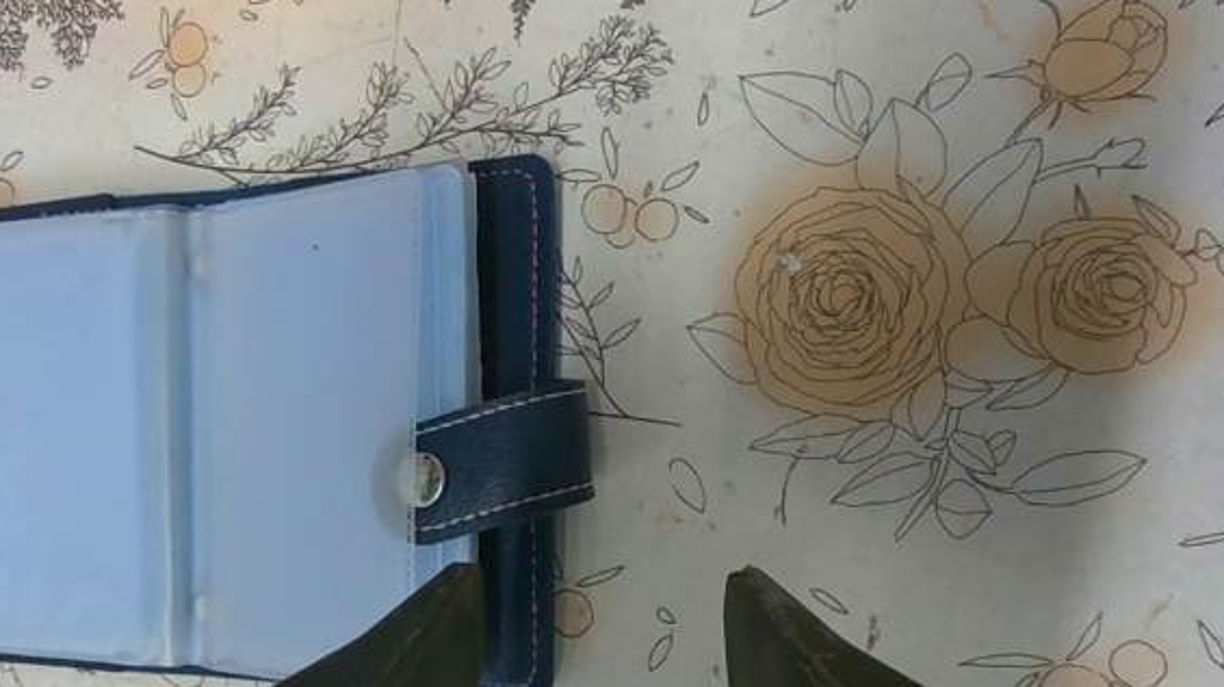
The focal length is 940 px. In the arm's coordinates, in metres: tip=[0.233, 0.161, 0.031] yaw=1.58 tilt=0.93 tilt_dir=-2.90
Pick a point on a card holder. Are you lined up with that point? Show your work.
Card holder: pixel (505, 447)
Where the gripper would land if lowered straight down: (648, 573)
Offset right in the image ≈ -0.020 m
Offset up in the image ≈ 0.023 m
Image right, in the arm's axes = (cos(yaw), sin(yaw)) = (cos(1.58), sin(1.58)) = (-0.009, 1.000)
Image up, in the arm's axes = (-sin(yaw), cos(yaw)) = (-1.000, -0.009)
Move = offset right × image right + offset up × image up = -0.020 × (-0.009, 1.000) + 0.023 × (-1.000, -0.009) = (-0.023, -0.020) m
Goal = tip + move = (0.233, 0.161) + (-0.023, -0.020) = (0.210, 0.141) m
Length of the move = √((-0.023)² + (-0.020)²) = 0.030 m
Lined up (within 0.02 m)? 0.030 ≥ 0.02, so no
